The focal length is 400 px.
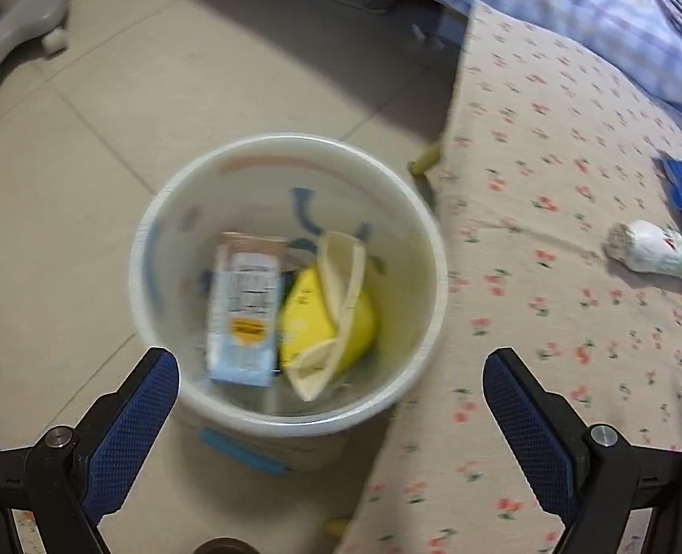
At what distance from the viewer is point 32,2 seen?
54.9 cm

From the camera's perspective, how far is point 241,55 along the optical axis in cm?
69.1

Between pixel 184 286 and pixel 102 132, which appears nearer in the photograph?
pixel 184 286

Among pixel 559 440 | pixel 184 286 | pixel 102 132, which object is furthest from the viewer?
pixel 102 132

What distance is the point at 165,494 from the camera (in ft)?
1.372

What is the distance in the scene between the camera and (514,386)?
0.296 ft

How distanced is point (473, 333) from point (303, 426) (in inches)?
4.23

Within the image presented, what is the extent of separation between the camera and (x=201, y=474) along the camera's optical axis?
43.7 centimetres

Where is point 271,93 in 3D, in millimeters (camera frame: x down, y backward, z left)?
(-332, -664, 127)

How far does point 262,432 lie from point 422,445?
8.3 centimetres

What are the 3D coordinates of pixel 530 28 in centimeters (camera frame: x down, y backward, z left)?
(-28.7, -36.4, -22.7)

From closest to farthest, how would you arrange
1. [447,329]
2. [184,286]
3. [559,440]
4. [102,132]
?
[559,440]
[447,329]
[184,286]
[102,132]

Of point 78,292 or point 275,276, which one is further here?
point 78,292

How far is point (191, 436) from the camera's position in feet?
1.483

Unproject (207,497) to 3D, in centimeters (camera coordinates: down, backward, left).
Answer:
(28.1, -42.8, 16.5)

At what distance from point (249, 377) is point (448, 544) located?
7.61 inches

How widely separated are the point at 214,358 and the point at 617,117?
0.454 m

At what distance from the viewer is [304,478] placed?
1.504 feet

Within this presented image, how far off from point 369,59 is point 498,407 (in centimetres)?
80.6

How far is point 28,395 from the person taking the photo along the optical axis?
419 mm

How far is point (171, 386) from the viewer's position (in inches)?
3.96

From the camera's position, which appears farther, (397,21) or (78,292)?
(397,21)

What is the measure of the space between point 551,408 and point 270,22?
2.985ft
